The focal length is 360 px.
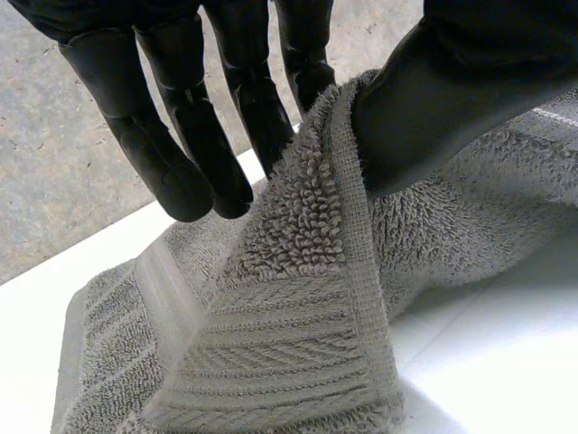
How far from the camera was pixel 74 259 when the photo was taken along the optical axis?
516 millimetres

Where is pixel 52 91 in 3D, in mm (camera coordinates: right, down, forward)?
(-343, -185, 508)

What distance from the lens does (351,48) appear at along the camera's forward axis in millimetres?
745

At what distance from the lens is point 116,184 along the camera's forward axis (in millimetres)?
576

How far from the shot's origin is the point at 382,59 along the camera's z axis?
79.2cm

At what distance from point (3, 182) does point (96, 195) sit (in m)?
0.119

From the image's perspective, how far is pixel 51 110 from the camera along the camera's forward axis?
512 mm

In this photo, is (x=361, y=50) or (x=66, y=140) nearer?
(x=66, y=140)

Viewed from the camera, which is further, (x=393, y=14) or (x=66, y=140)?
(x=393, y=14)

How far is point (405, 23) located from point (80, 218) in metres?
0.782

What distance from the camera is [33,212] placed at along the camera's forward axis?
20.79 inches

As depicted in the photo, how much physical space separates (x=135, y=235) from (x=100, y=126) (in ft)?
0.609

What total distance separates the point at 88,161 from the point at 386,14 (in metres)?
0.672

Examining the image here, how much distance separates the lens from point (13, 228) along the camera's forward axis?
0.519 metres

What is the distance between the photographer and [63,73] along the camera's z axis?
0.510m

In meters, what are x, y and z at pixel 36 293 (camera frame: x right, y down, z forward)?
(-0.333, 0.097, 0.462)

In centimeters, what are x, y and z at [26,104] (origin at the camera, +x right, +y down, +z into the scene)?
(-37.2, -16.3, 49.7)

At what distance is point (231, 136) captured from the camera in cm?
65.9

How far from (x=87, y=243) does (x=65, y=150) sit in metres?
0.145

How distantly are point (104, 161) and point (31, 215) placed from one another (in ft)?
0.431
